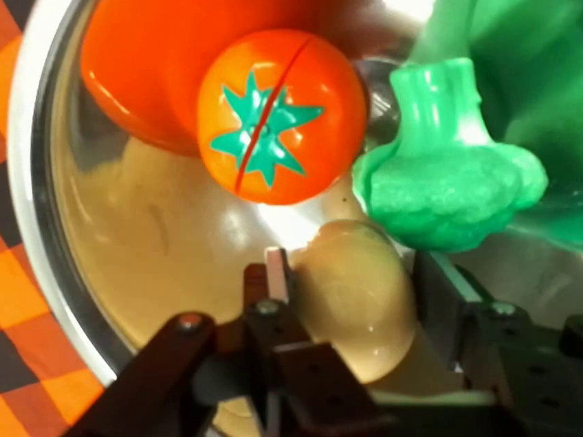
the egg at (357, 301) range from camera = 145 mm
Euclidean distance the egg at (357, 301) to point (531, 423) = 66 mm
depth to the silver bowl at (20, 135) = 141 mm
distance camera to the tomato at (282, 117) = 156 mm
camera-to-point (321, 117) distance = 157 mm
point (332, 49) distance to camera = 162 mm
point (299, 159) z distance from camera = 161 mm
